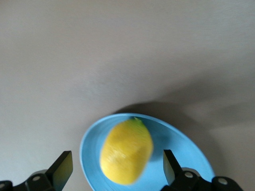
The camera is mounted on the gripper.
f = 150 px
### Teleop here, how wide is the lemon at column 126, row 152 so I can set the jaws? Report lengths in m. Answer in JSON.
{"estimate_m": 0.058}

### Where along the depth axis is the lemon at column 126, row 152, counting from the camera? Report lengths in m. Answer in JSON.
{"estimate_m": 0.172}

